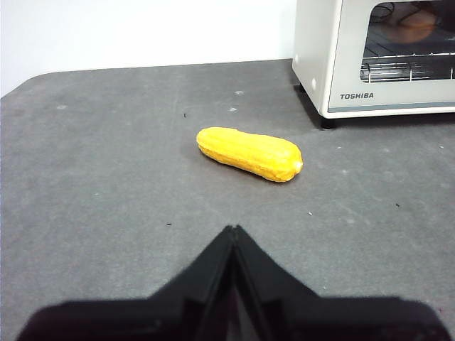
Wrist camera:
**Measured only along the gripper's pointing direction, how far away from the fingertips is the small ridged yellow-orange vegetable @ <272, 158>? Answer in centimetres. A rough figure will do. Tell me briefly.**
Approx. 21 centimeters.

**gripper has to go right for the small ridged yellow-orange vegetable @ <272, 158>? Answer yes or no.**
Yes

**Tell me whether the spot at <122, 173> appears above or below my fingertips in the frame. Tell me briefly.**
In the frame, the spot at <122, 173> is above the fingertips.

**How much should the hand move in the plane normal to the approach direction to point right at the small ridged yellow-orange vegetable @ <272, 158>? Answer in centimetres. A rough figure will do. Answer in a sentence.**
It's 4 centimeters right and 3 centimeters down in the gripper's frame.

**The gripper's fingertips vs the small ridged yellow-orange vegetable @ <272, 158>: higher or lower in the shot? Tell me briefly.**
In the shot, the gripper's fingertips appear lower than the small ridged yellow-orange vegetable @ <272, 158>.

